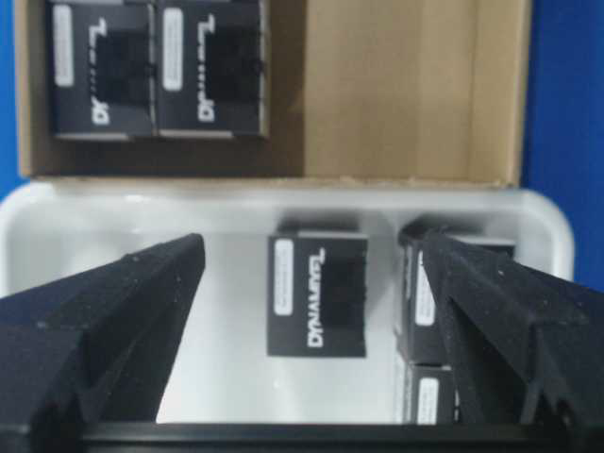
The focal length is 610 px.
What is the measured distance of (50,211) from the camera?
1.025ft

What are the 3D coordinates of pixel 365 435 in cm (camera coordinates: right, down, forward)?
(0.8, 2.4, 7.5)

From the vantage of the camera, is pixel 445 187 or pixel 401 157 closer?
pixel 445 187

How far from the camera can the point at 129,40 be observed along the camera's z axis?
0.920ft

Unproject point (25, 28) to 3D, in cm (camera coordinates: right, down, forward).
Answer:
(-11.9, -9.0, 26.6)

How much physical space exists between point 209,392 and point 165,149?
13.9cm

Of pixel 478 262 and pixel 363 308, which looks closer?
pixel 478 262

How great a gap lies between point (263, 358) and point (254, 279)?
0.148ft

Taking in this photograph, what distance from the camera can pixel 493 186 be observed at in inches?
11.00

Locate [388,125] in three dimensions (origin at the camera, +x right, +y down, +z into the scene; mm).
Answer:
(49, -61, 338)

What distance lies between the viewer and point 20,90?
0.269 metres

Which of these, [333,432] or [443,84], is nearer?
[333,432]

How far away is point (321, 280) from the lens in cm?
28.7

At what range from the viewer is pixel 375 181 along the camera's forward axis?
0.888ft

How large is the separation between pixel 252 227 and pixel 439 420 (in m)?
0.138

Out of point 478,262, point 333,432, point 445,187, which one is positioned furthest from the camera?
point 445,187

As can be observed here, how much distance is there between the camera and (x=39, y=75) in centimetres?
27.6

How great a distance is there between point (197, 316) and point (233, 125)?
0.117 metres

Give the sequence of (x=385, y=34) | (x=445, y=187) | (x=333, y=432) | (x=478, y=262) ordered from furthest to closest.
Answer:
(x=385, y=34)
(x=445, y=187)
(x=478, y=262)
(x=333, y=432)

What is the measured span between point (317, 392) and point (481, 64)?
0.200 m

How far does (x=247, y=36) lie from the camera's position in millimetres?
281

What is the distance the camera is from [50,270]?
33.4cm

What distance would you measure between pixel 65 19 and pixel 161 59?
0.154 feet
